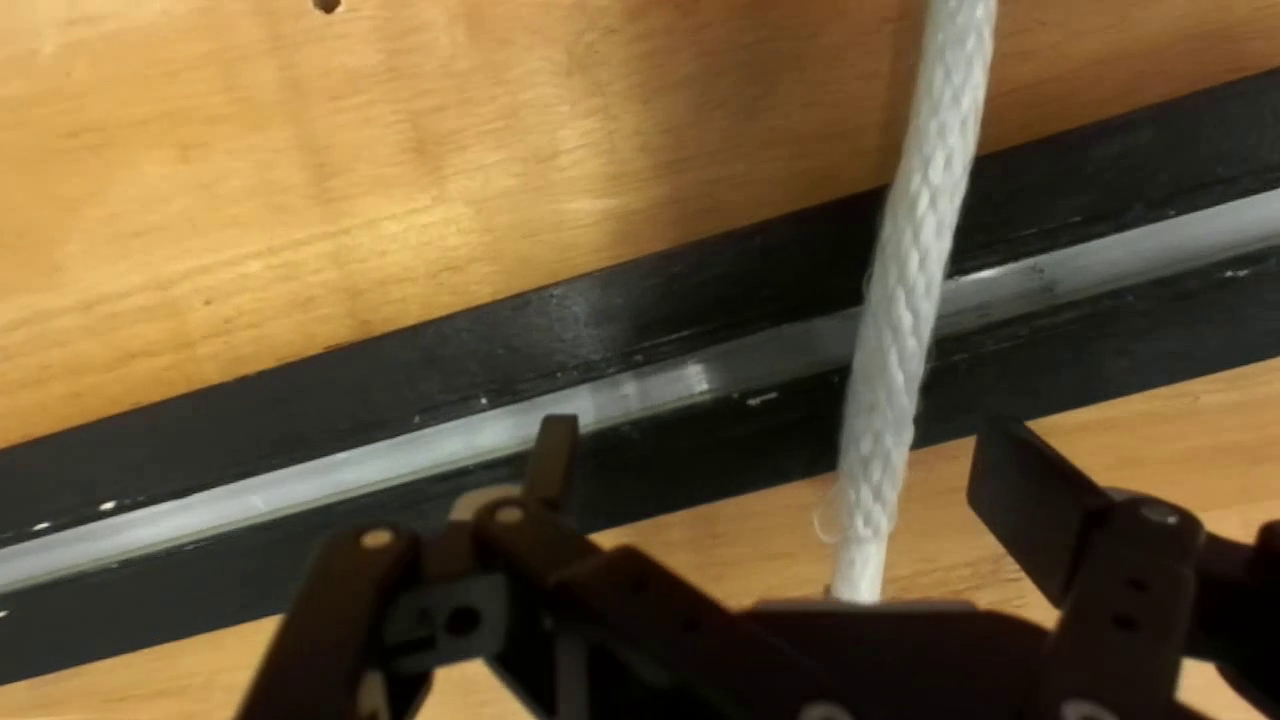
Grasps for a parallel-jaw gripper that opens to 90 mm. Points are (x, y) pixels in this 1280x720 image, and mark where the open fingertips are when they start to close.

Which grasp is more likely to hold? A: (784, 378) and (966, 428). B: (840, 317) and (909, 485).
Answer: A

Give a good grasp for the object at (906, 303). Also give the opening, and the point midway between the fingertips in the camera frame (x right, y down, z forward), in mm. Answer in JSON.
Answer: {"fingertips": [[808, 342], [958, 364]], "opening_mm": 38, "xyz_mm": [61, -3, 186]}

